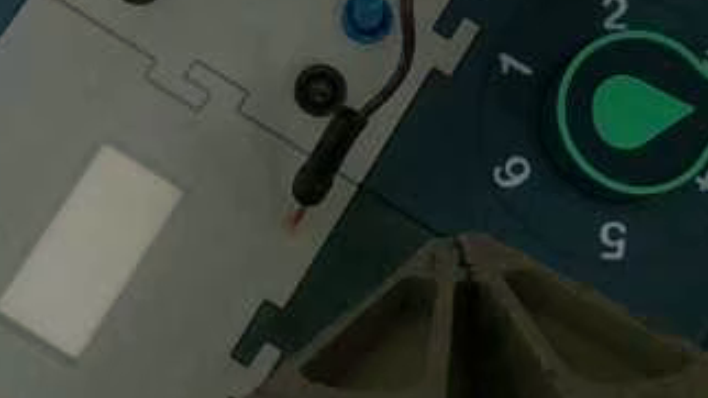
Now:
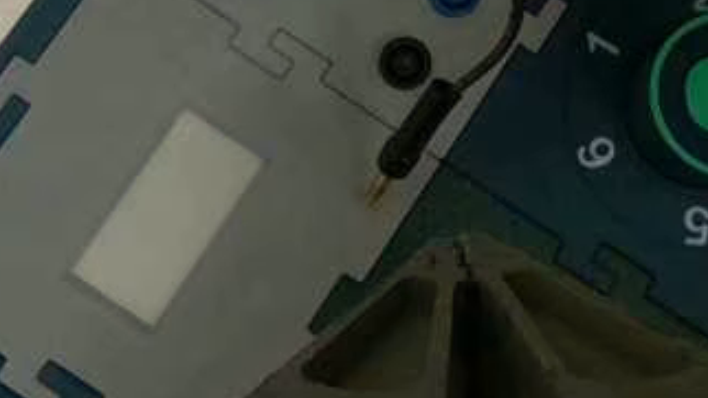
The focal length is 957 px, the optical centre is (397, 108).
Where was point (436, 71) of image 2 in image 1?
[350, 97]
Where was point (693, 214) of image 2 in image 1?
[609, 229]
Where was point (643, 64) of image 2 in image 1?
[551, 85]
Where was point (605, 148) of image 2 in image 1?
[521, 167]
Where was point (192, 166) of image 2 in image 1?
[113, 199]
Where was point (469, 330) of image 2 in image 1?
on the gripper
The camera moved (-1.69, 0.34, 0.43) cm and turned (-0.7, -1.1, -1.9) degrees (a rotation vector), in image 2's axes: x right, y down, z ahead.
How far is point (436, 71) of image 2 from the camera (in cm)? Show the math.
Same point in image 1: (350, 97)
Lens distortion: small
With the camera's turn undone = (350, 97) rotated by (0.7, 1.1, 1.9) degrees = (369, 84)
Shift in x = 369 − 436 = -67 px
Pixels from centre = 369 − 397 = -28 px
Depth = (focal length × move right − pixels from centre × move ahead) / shift = (957 × (-1.69) − (-28) × 0.43) / (-67) = (-1617.33 − (-12.04)) / (-67) = -1605.29 / (-67) = 24.0 cm
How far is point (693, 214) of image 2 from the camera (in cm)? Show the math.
Same point in image 1: (609, 229)
Lens distortion: small
With the camera's turn undone = (609, 229) rotated by (0.7, 1.1, 1.9) degrees = (624, 225)
Shift in x = 624 − 693 = -69 px
Pixels from centre = 624 − 397 = 227 px
Depth = (focal length × move right − pixels from centre × move ahead) / shift = (957 × (-1.69) − 227 × 0.43) / (-69) = (-1617.33 − 97.61) / (-69) = -1714.94 / (-69) = 24.9 cm
